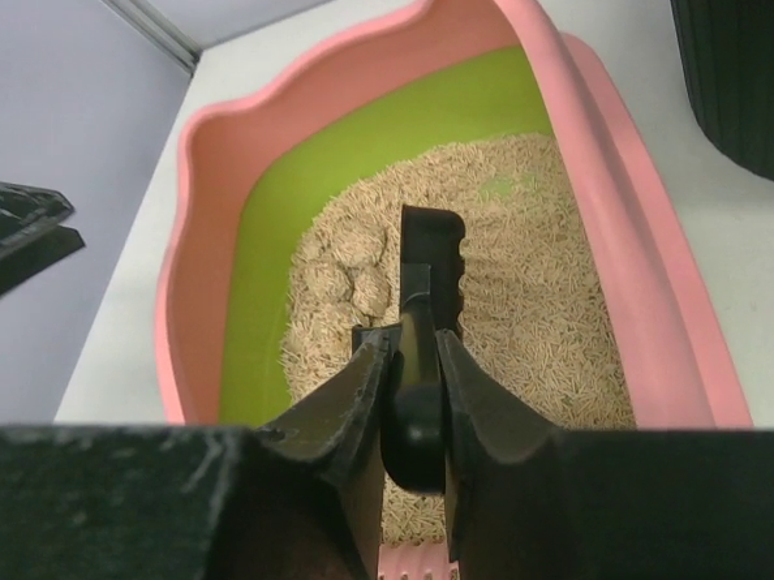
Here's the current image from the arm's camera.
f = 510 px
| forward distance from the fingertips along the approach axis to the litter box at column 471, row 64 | 9 in |
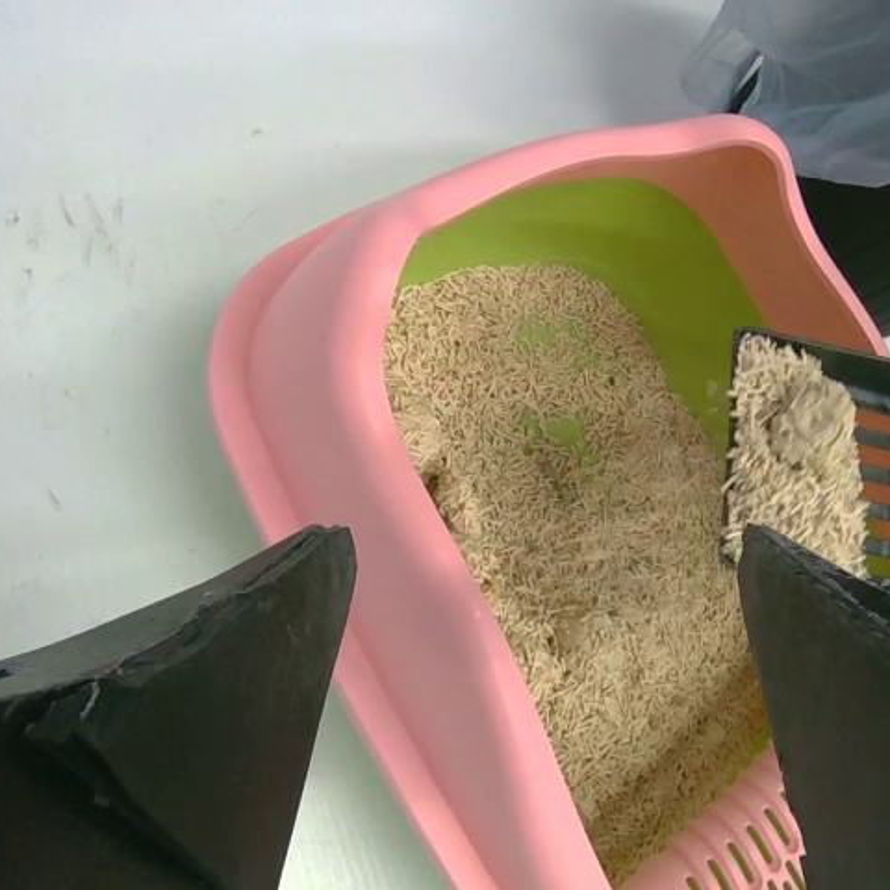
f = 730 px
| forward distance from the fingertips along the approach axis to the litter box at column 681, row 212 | 10 in |
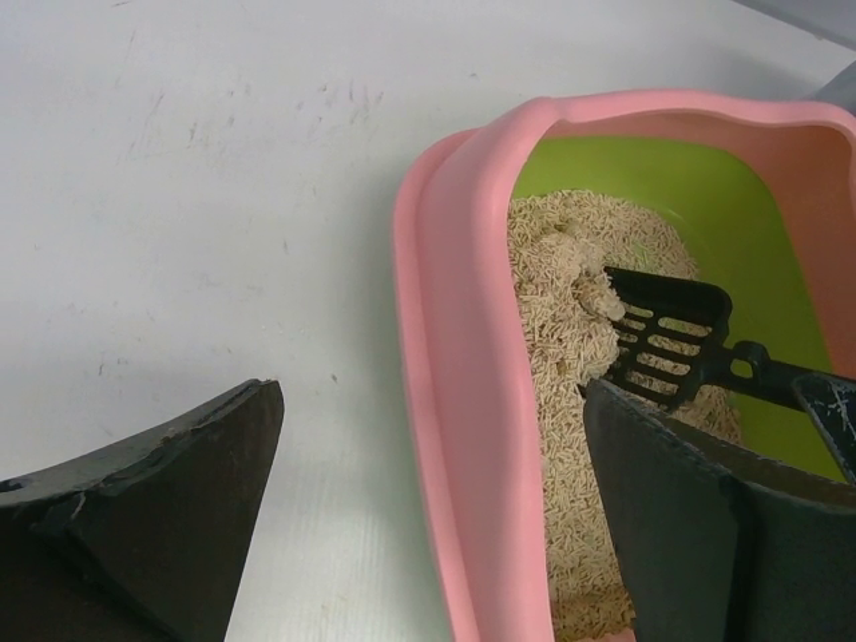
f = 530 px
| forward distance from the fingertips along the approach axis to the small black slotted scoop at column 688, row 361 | 4 in |
